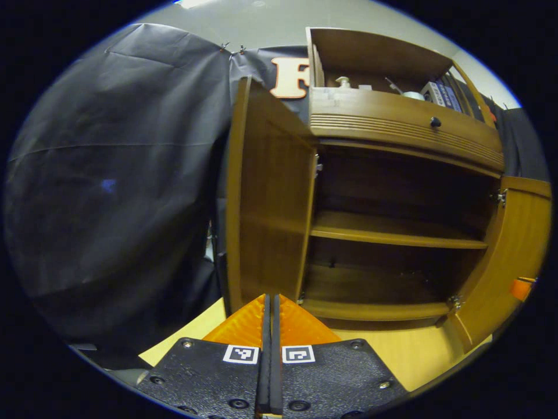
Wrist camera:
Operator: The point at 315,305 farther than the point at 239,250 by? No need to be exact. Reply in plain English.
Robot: The distance from the camera to the point at 315,305 exceeds that to the point at 239,250 by 30 centimetres.
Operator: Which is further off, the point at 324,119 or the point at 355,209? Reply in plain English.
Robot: Measured from the camera, the farther of the point at 324,119 and the point at 355,209 is the point at 355,209.
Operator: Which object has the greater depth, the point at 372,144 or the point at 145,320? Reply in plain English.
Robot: Of the point at 372,144 and the point at 145,320, the one with the larger depth is the point at 145,320.
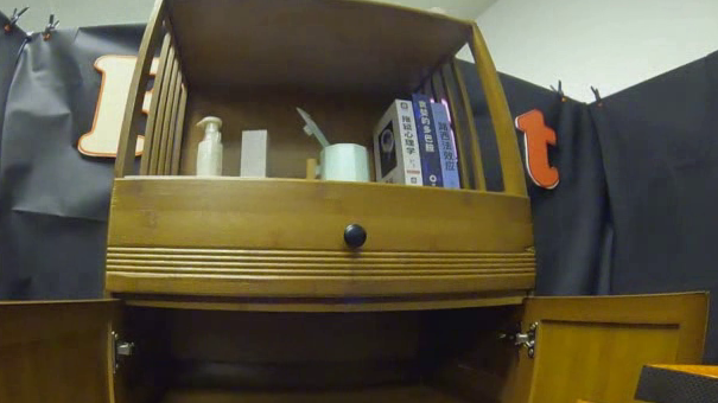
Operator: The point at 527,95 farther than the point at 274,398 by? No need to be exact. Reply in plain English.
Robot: The distance from the camera to the point at 527,95 exceeds that to the point at 274,398 by 48 centimetres.
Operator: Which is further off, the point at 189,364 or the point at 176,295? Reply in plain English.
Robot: Measured from the camera, the farther of the point at 189,364 and the point at 176,295 is the point at 189,364.
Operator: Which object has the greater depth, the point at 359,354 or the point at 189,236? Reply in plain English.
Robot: Of the point at 359,354 and the point at 189,236, the one with the larger depth is the point at 359,354.
